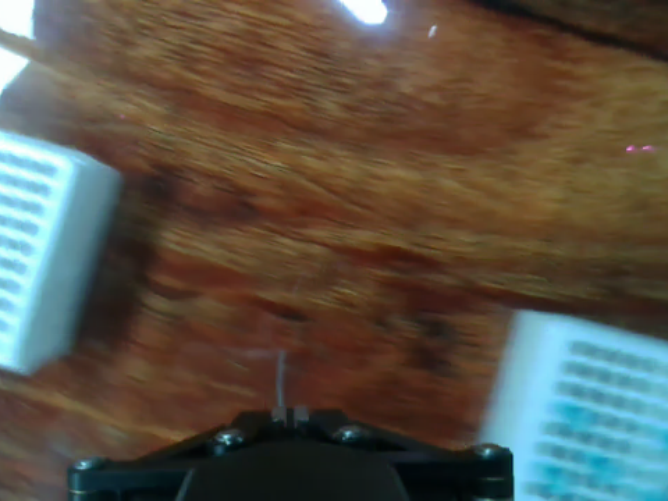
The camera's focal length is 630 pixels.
In this image, the depth of the surface at (x=53, y=291) is roughly 33.4 centimeters.
Seen from the camera, the surface at (x=448, y=422) lies at a depth of 38.0 centimeters.
The Euclidean distance from the surface at (x=279, y=166) to the surface at (x=448, y=422) measures 18.3 centimeters.
The 3D distance between the surface at (x=407, y=137) and the surface at (x=469, y=238) comes to 7.1 centimeters.
In the real scene, the surface at (x=199, y=400) and the surface at (x=171, y=379) are separated by 2.1 centimeters, point to point.
Measured from the camera, the surface at (x=171, y=379) is 37.7 centimeters away.
The picture puts the surface at (x=469, y=238) at a depth of 37.9 centimeters.
The distance between the lens and the surface at (x=407, y=137) is 37.7 centimeters.
